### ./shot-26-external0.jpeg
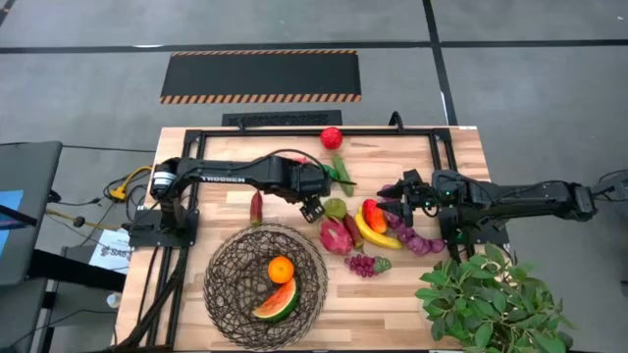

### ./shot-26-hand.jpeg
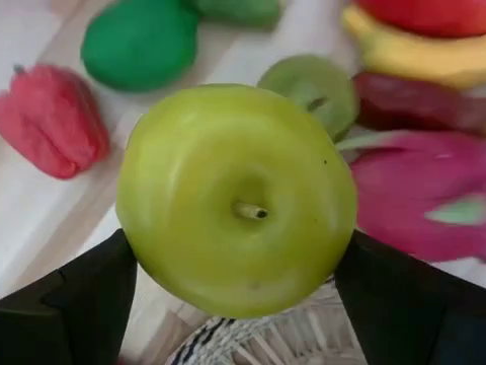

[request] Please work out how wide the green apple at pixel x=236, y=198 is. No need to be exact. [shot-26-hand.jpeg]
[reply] Something like 7 cm.
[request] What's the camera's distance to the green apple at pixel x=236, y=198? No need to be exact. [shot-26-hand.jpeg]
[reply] It's about 9 cm away.
